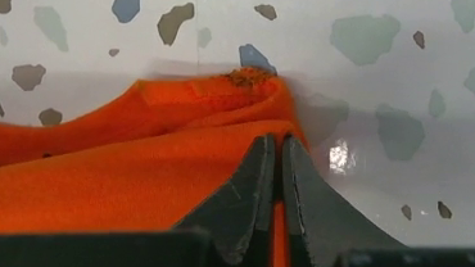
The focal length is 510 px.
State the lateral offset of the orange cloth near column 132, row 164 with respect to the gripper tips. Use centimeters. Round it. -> left 5
